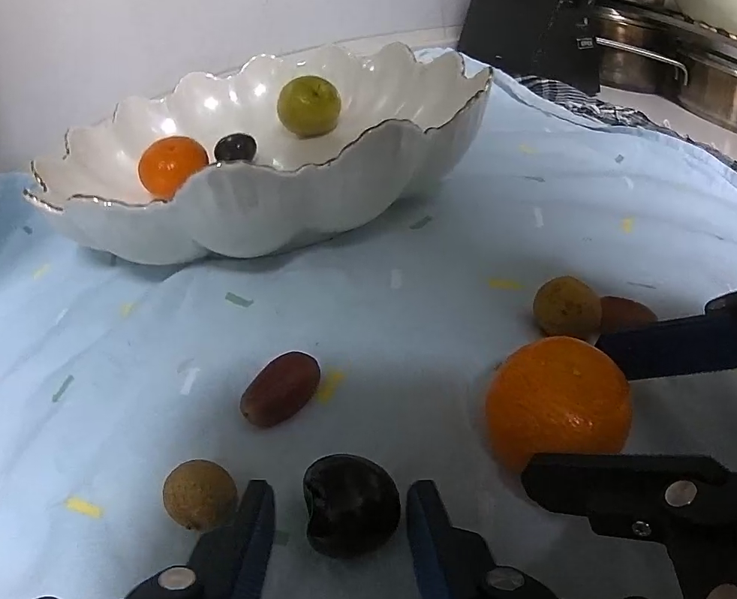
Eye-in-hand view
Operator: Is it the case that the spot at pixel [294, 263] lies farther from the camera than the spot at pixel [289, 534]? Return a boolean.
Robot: True
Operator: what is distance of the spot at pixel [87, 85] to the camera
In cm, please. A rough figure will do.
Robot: 30
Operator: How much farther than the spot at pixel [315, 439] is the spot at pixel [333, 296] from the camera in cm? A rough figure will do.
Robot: 6
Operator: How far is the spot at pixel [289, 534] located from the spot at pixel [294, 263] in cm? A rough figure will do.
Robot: 13
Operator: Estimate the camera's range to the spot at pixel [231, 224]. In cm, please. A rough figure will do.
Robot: 17
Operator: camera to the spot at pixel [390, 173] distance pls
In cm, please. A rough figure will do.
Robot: 19
